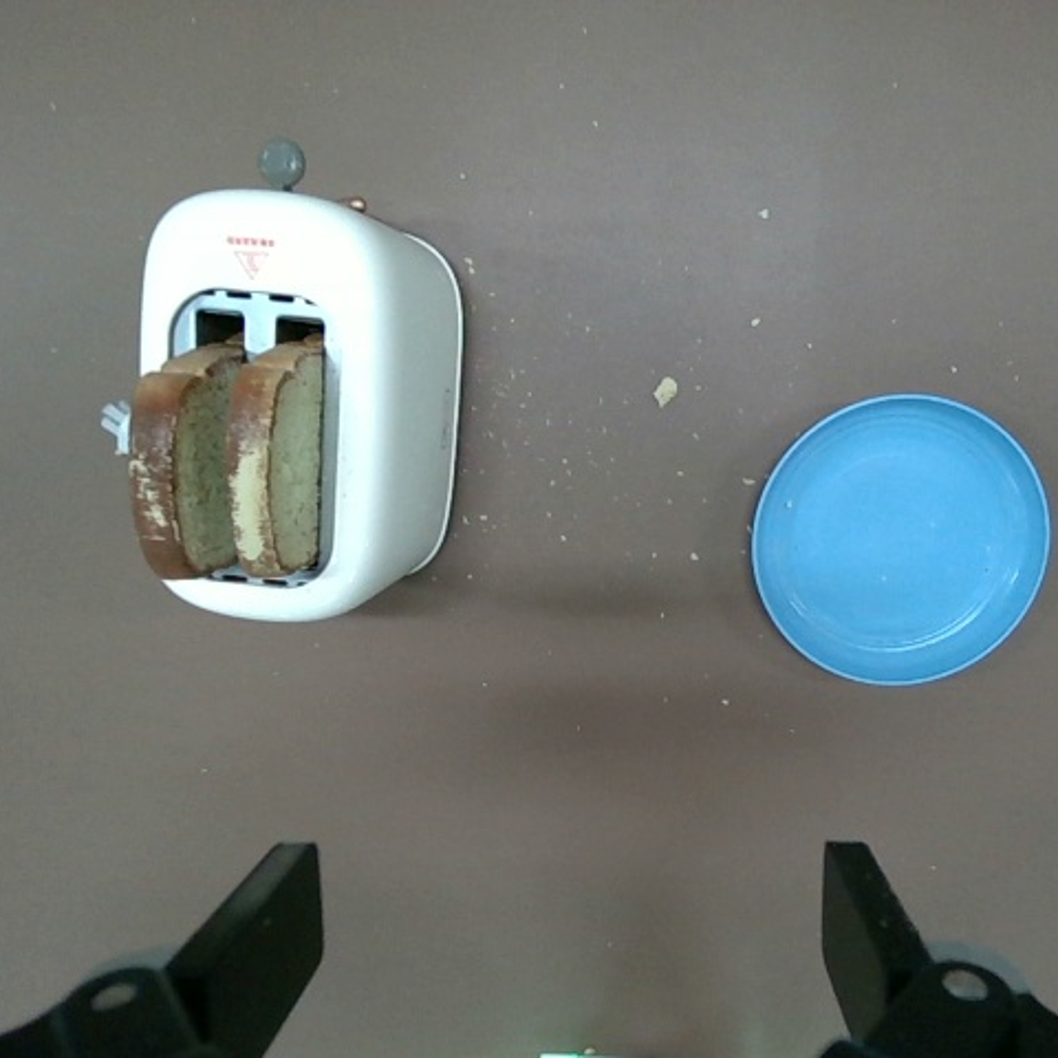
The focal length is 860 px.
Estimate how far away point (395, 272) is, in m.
0.44
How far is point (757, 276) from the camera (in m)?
0.56
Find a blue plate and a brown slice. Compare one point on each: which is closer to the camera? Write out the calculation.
Blue plate: at (902, 534), depth ≈ 58.8 cm
Brown slice: at (184, 397), depth ≈ 37.7 cm
Compare the depths: 37.7 < 58.8
Answer: brown slice
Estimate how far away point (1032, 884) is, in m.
0.64
